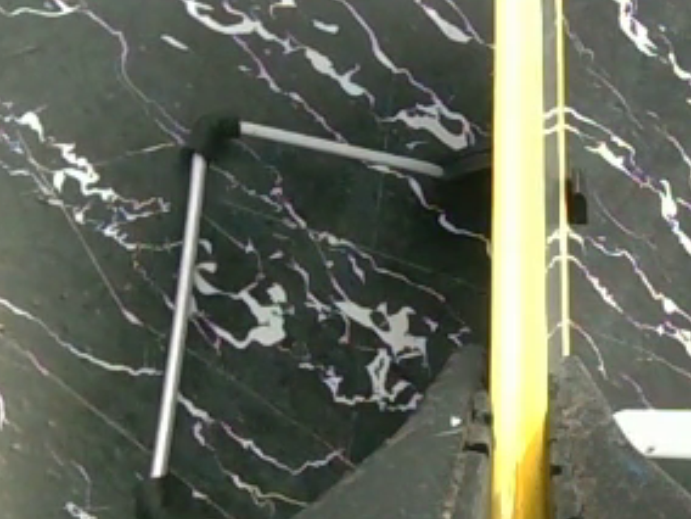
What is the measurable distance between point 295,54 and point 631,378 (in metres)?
0.20

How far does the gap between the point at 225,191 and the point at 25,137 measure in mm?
70

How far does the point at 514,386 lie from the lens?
119 mm

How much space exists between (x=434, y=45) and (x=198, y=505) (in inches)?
9.34

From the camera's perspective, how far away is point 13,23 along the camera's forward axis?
397 mm

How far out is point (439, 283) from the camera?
16.81 inches

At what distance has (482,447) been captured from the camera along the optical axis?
10.4cm

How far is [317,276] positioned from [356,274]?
1.6cm

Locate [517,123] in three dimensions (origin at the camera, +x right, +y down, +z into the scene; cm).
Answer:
(2.2, -1.7, 13.2)

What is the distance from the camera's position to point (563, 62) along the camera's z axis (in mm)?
516

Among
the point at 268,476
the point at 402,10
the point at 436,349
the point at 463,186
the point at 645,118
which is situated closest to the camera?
the point at 268,476

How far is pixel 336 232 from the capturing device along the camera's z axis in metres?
0.42

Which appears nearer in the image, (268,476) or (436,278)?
(268,476)

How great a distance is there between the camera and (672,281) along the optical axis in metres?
0.49

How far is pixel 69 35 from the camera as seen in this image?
40.5 centimetres

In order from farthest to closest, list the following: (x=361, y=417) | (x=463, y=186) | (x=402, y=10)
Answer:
(x=402, y=10), (x=463, y=186), (x=361, y=417)

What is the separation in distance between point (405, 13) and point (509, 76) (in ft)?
1.17

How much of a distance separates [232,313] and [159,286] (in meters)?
0.03

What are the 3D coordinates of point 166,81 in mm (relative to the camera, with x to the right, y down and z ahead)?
(-65, -67, 413)

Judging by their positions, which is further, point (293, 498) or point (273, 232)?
point (273, 232)

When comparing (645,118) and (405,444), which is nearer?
(405,444)

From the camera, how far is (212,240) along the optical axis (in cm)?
39.3

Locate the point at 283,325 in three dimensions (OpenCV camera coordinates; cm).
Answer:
(-2.1, 2.4, 39.1)
